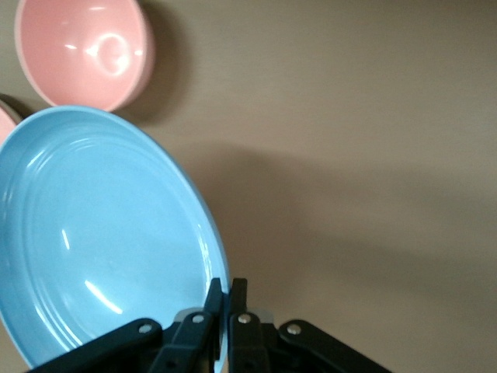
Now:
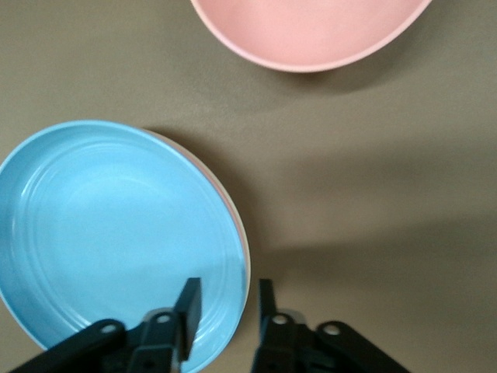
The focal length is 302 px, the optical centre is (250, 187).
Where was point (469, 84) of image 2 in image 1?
[178, 145]
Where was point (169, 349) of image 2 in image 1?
on the gripper
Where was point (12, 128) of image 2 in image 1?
out of view
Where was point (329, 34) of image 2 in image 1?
[107, 91]
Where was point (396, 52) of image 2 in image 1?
[148, 113]
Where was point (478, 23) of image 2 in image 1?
[188, 116]
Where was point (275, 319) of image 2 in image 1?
on the gripper
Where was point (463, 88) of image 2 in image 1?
[175, 146]
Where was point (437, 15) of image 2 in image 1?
[171, 102]
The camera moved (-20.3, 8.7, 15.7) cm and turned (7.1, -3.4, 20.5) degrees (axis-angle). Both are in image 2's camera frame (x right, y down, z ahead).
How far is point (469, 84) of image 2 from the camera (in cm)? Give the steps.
Same point in image 1: (178, 145)
Lens distortion: small
With the camera's turn undone = (178, 145) rotated by (-7.1, 3.4, -20.5) degrees = (193, 206)
Disparity in x = 193 − 469 = -276 px
Pixels from centre = 193 − 250 = -57 px
Depth = (focal length × move right − pixels from centre × move ahead) / disparity = (302 × (-20.3) − (-57) × 15.7) / (-276) = (-6130.6 − (-894.9)) / (-276) = -5235.7 / (-276) = 19.0 cm
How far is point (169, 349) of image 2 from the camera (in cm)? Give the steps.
Same point in image 1: it moves with the camera, so can't triangulate
Estimated depth ≈ 9.3 cm
